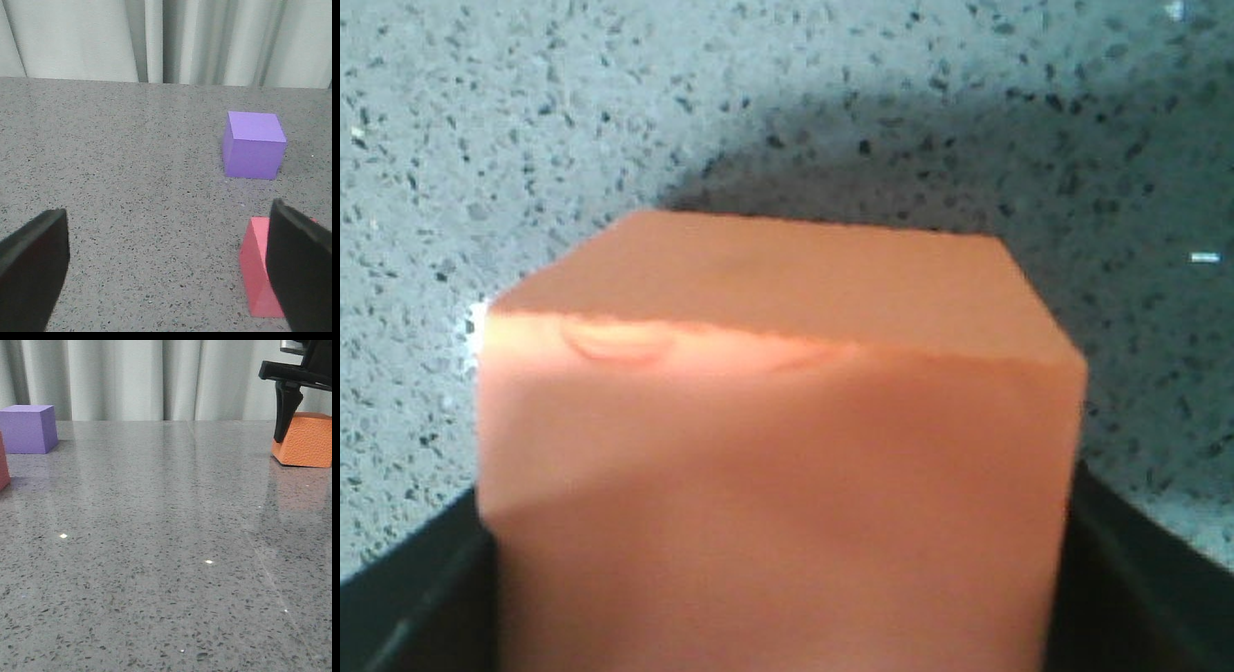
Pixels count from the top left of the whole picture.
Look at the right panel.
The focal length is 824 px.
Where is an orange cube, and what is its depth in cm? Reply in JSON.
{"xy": [777, 456], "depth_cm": 8.1}
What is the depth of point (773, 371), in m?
0.080
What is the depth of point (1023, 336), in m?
0.083
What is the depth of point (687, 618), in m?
0.069
